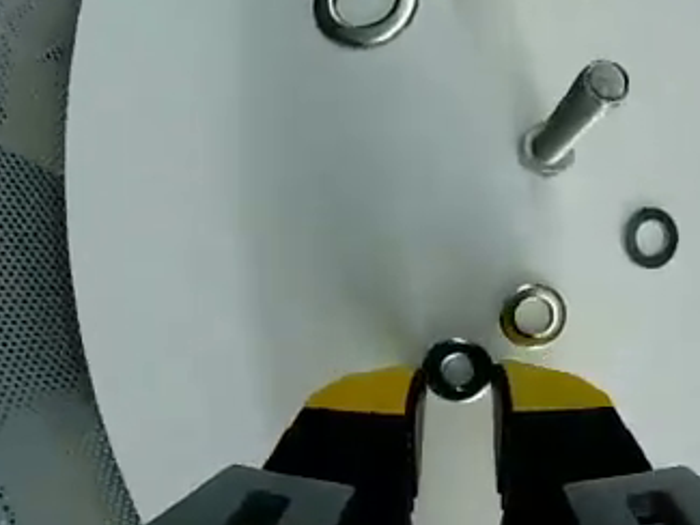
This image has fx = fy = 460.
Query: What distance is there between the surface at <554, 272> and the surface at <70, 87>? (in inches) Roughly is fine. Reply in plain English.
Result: In the real scene, the surface at <554, 272> and the surface at <70, 87> are separated by 8 in, point to point.
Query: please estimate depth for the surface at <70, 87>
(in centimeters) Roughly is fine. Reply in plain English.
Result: From the viewpoint of this photo, the surface at <70, 87> is 16 cm away.
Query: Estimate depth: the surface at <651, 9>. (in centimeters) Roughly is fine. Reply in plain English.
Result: The surface at <651, 9> has a depth from the camera of 11 cm.
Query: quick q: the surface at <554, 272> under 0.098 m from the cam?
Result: No
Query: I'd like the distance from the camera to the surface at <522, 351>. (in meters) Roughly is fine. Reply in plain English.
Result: The estimated depth of the surface at <522, 351> from the camera is 0.13 m.
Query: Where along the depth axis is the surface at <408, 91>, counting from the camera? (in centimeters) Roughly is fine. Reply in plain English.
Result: From the viewpoint of this photo, the surface at <408, 91> is 13 cm away.
